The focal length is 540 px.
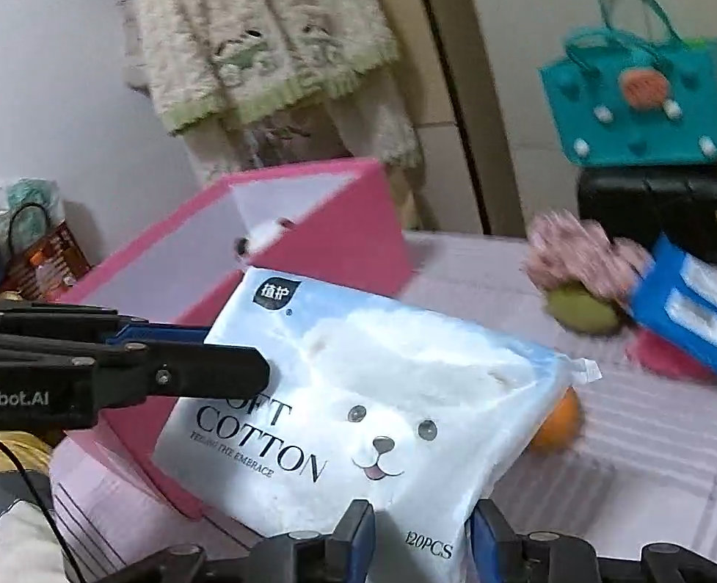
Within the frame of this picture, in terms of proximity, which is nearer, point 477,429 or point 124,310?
point 477,429

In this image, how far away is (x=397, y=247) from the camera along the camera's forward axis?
0.460 metres

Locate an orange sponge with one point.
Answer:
(558,422)

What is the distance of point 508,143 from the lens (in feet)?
3.840

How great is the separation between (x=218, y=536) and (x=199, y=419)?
5.51 inches

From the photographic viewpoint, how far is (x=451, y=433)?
146mm

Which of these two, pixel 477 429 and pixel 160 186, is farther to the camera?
pixel 160 186

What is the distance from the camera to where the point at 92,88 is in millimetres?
1432

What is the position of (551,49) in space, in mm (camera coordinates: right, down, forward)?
(373, -511, 994)

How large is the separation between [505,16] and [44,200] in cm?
121.6

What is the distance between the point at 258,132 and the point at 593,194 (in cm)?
108.5

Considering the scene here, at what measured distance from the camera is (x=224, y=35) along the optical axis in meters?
1.029

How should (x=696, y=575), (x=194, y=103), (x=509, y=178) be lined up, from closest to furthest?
(x=696, y=575) < (x=194, y=103) < (x=509, y=178)

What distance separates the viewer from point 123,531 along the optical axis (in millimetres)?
318

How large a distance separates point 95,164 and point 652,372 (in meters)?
1.607

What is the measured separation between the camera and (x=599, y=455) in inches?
10.10

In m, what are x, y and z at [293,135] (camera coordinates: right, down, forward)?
(-0.203, -0.479, 1.618)

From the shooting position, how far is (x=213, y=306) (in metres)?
0.317
